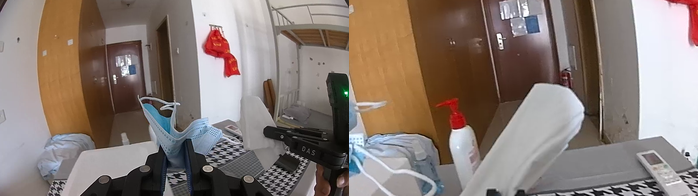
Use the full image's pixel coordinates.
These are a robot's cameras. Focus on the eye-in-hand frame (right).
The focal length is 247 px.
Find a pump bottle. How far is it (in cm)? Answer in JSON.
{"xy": [462, 141], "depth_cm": 43.0}
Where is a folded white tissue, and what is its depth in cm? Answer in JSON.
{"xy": [532, 141], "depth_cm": 13.3}
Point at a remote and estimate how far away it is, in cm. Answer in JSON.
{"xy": [665, 177], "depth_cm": 38.1}
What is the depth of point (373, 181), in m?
0.27
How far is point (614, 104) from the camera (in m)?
1.73
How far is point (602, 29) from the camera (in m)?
1.69
